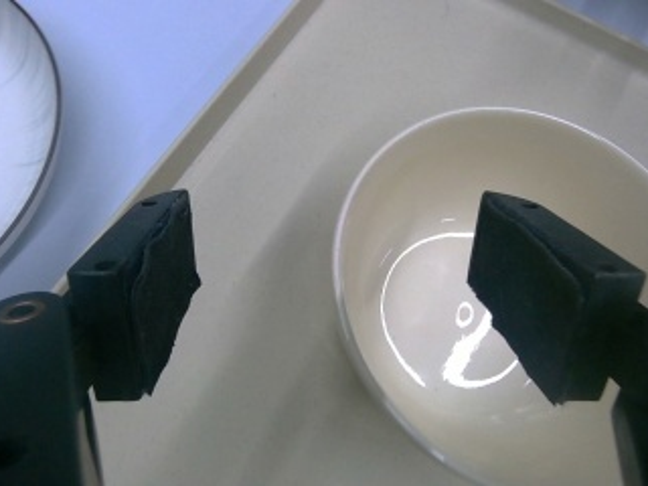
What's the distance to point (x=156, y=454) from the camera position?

I'd say 160 millimetres.

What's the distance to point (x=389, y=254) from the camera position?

I'd say 197 millimetres.

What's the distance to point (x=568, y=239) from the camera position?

I'd say 84 millimetres.

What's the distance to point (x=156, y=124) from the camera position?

I'd say 208 millimetres.

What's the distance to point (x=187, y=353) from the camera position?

I'd say 173 millimetres.

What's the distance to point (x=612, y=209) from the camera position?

I'd say 162 millimetres.

